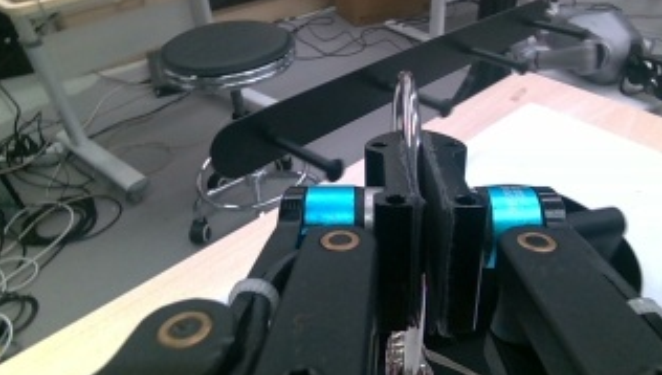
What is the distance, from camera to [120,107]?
6.500ft

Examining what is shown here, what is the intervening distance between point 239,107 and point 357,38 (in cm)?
137.8

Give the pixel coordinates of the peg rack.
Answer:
(388, 82)

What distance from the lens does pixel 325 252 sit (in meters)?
0.073

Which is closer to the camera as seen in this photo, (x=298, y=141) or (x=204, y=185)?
(x=298, y=141)

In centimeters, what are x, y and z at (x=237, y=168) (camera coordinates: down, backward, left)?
(-0.8, -18.7, 3.7)

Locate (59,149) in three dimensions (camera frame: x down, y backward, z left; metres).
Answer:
(-0.138, -1.710, 0.967)

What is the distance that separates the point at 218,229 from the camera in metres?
1.348

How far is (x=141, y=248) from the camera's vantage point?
4.375 ft

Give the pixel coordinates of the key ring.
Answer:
(407, 112)

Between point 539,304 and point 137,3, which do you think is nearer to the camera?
point 539,304

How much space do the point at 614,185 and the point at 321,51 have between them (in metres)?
2.018

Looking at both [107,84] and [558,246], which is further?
[107,84]

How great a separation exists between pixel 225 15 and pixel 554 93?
2246mm

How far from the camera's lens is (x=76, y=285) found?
1250 mm

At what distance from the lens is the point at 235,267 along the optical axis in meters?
0.396

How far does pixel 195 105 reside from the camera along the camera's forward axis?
194.4 centimetres

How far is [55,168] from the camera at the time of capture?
1.674 meters

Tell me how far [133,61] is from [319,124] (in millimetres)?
2413
